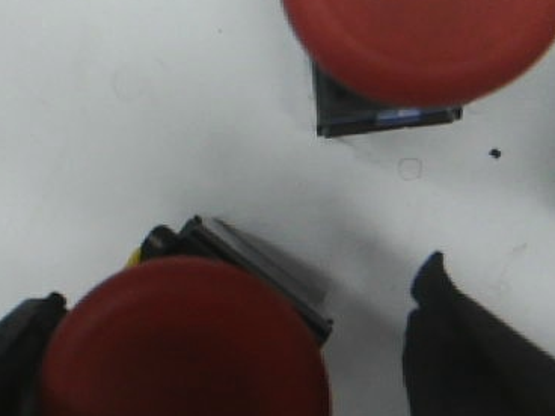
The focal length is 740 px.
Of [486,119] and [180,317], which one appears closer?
[180,317]

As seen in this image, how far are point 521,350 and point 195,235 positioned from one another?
0.064 metres

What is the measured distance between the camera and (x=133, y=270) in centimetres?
9.8

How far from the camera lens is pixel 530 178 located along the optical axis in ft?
0.552

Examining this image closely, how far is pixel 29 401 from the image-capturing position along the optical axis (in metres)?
0.102

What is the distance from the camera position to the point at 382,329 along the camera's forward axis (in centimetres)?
17.0

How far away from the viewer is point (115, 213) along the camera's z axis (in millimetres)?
170

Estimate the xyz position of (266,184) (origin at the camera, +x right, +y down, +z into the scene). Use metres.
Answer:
(-0.003, -0.005, 0.169)

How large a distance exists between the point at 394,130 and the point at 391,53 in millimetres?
73

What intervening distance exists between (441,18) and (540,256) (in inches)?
3.58

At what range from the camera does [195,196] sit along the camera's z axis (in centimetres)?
17.0

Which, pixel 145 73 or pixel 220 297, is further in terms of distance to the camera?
pixel 145 73

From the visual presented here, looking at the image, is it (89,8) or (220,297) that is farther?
(89,8)

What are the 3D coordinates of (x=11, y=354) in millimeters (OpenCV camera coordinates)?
(-36, 20, 101)

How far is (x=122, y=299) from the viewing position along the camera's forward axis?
0.310 feet

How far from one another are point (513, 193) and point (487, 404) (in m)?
0.080

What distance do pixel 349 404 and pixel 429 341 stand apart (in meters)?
0.057

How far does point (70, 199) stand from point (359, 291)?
0.230 ft

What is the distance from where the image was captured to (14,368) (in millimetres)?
100

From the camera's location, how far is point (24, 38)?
0.169m

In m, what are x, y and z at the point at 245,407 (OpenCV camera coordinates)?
(-0.004, 0.025, 0.093)
